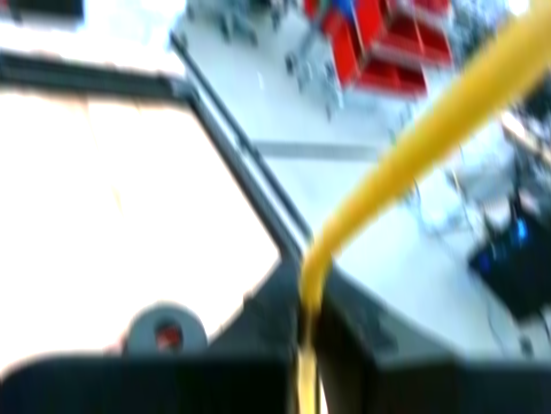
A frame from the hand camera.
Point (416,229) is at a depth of 8 feet.
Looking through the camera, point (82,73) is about 2 feet away.
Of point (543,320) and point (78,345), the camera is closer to point (78,345).
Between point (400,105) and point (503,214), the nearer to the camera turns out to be point (503,214).
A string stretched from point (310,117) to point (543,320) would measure 6 feet.
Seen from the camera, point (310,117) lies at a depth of 9 feet.
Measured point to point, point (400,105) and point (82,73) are 12 feet apart.
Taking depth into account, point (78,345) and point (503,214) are 11 feet apart.
